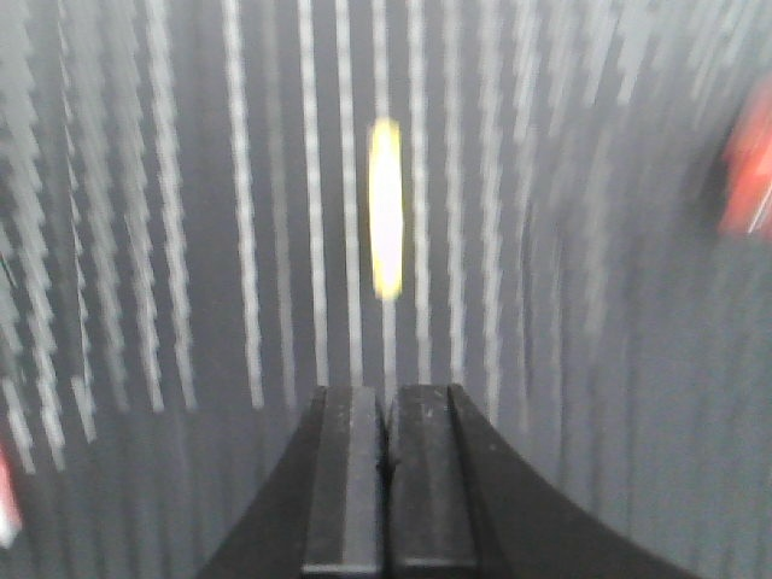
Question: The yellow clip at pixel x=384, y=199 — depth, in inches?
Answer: roughly 10 inches

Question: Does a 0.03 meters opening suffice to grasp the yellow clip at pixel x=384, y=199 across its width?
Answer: yes

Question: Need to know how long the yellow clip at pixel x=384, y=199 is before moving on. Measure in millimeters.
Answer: roughly 82 millimeters

